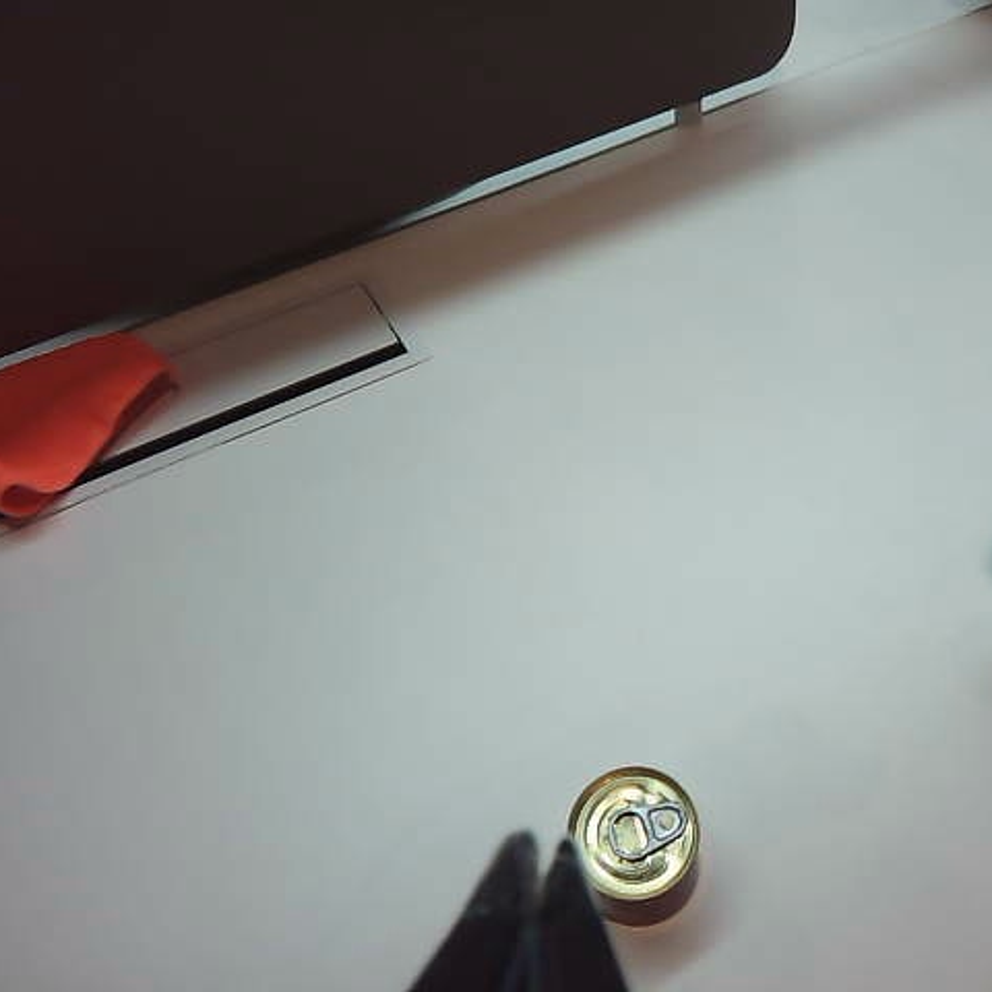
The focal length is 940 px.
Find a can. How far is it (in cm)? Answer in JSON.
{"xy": [631, 817], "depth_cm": 35.5}
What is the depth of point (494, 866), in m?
0.42
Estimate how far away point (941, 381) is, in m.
0.59
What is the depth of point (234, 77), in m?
0.59
